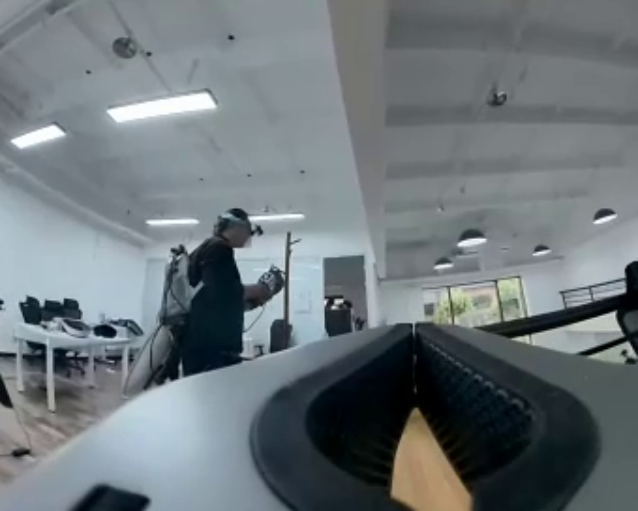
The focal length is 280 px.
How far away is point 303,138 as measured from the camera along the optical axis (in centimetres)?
412.7

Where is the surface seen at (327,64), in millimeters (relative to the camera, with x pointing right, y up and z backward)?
(-22, 2051, -2707)

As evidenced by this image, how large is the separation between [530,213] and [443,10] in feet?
19.325

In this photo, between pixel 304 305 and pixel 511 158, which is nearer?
pixel 511 158

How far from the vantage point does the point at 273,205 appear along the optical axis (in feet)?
21.538

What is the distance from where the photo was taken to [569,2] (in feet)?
4.065

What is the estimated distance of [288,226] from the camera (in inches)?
255.85

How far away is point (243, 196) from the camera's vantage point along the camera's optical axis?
240.49 inches

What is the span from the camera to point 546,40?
175.1cm

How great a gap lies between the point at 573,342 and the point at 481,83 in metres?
7.336

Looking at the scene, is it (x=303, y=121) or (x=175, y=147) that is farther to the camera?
(x=175, y=147)

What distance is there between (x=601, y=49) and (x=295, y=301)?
673.5 cm

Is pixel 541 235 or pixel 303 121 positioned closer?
pixel 303 121

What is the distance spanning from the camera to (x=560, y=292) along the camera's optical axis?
592.2 centimetres

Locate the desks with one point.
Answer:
[66,340]

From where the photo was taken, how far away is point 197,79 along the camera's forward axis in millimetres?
3018

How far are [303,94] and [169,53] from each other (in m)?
1.603

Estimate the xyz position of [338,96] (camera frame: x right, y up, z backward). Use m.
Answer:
(0.155, 1.952, -3.207)
